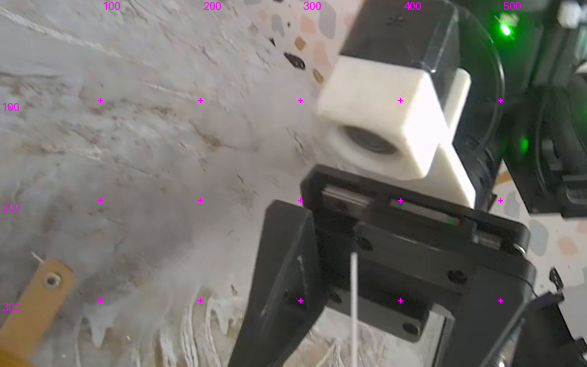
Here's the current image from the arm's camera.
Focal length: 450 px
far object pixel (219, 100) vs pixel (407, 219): pixel (219, 100)
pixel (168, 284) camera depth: 37.6 centimeters
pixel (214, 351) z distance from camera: 36.4 centimeters
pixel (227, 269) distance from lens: 41.7 centimeters
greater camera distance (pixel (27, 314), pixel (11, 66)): pixel (11, 66)
